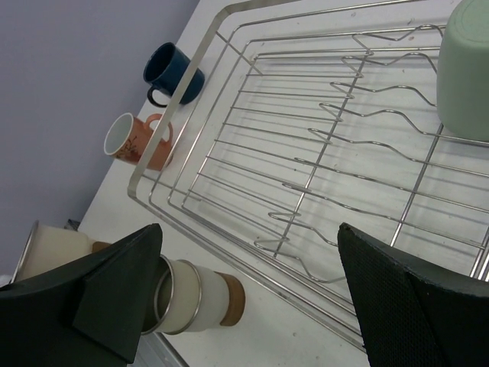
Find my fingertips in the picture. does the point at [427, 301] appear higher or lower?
lower
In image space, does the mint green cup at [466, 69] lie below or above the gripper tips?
above
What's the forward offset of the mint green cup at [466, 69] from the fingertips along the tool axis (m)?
around 0.108 metres
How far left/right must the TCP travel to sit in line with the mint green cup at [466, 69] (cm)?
right by 14.7 centimetres
